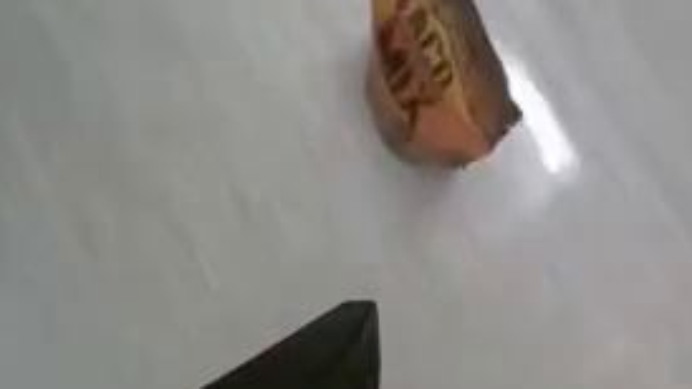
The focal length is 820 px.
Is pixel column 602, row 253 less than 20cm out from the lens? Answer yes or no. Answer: no
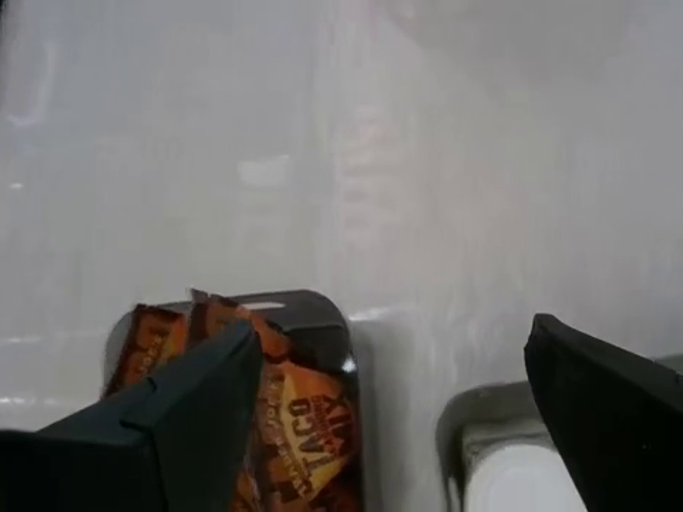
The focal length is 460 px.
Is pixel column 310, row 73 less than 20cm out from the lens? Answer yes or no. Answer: no
